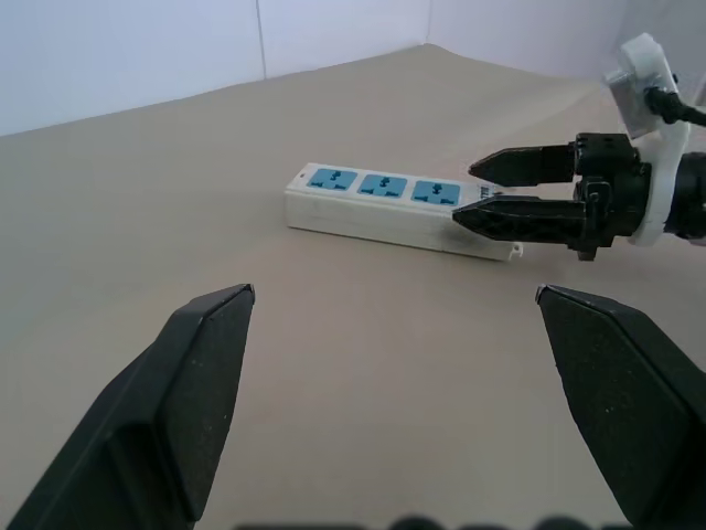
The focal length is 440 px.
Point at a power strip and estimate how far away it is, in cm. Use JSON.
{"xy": [395, 209], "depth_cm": 30.1}
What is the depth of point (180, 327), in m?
0.072
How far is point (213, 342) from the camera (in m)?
0.076
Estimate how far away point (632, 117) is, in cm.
23.4
